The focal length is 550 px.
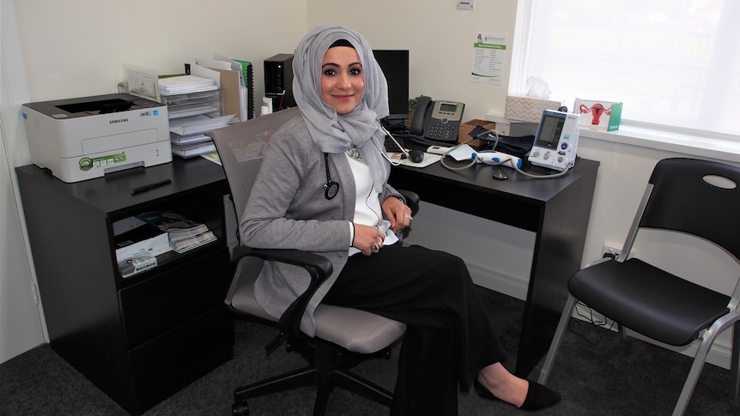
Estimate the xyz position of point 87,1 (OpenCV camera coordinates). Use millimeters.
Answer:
(-1024, -751, 1988)

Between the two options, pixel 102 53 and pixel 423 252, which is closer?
pixel 423 252

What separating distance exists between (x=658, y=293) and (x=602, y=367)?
18.9 inches

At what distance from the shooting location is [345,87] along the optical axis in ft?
5.32

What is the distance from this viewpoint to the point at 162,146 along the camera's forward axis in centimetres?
196

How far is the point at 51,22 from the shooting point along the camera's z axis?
1.90 m

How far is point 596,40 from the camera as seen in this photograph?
2209 millimetres

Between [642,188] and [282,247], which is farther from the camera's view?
[642,188]

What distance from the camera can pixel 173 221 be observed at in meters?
1.95

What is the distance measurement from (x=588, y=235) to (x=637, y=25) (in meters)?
0.85

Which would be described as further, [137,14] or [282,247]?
[137,14]

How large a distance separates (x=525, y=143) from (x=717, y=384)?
1148 mm

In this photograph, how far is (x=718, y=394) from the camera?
199 cm

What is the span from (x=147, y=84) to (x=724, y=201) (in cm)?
206

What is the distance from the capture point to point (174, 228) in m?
1.89

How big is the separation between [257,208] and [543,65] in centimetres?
150

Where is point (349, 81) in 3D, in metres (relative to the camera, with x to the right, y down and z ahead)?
(-0.06, -0.38, 1.62)

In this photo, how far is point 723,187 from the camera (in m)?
1.84

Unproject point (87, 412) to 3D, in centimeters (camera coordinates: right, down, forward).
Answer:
(-95, 69, 185)

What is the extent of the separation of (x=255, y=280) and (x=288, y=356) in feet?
1.88

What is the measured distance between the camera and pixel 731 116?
6.58 ft

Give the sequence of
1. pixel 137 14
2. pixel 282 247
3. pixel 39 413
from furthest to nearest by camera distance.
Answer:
pixel 137 14
pixel 39 413
pixel 282 247

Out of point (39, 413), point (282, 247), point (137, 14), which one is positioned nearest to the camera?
point (282, 247)
